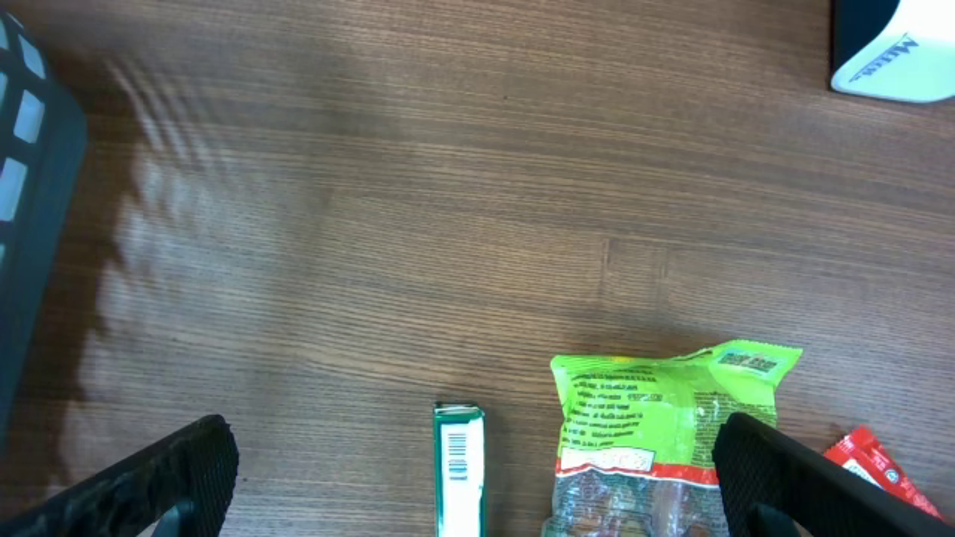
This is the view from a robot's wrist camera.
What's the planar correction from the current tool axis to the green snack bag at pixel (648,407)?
The in-plane displacement from the gripper axis to the green snack bag at pixel (648,407) amounts to 8.5 centimetres right and 9.6 centimetres down.
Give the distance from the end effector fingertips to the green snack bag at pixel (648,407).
From the fingertips, the distance to the green snack bag at pixel (648,407) comes to 17.2 centimetres.
